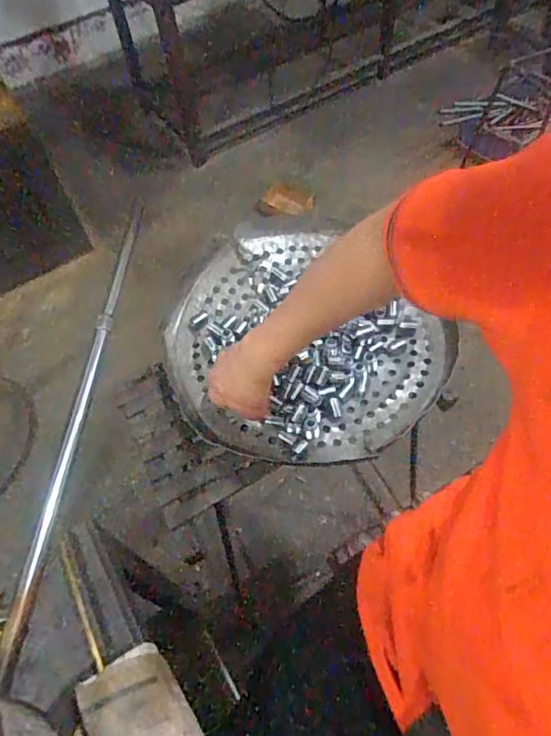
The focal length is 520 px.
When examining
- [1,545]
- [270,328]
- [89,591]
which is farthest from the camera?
[1,545]

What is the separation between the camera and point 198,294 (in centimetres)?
75.0

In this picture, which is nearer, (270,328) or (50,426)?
(270,328)

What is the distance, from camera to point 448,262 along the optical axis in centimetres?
30.1

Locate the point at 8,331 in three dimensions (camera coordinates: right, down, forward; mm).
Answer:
(-858, -122, 1696)

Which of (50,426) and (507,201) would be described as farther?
(50,426)

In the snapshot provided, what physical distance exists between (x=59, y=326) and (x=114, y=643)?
139.0 cm

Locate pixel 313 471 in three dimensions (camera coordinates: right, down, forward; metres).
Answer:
(0.048, 0.122, 0.619)

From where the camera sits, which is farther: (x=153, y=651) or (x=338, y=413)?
(x=338, y=413)

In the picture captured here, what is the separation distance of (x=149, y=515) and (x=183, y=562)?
66 mm

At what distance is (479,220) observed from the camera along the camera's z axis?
26.9cm

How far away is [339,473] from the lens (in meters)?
0.617

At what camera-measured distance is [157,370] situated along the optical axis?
713mm

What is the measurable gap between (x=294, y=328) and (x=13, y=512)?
4.532ft

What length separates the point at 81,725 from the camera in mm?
474

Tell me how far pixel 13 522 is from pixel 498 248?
5.256ft

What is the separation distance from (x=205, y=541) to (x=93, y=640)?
0.479 feet

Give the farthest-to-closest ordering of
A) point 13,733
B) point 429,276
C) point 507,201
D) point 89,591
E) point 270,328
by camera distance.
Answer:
point 89,591
point 270,328
point 13,733
point 429,276
point 507,201

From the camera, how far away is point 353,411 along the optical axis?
0.656 metres

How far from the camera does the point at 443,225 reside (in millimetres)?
300

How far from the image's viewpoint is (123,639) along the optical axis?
0.540 metres

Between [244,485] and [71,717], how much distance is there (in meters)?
0.270

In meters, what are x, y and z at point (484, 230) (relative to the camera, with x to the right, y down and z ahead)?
(0.111, -0.073, 0.267)
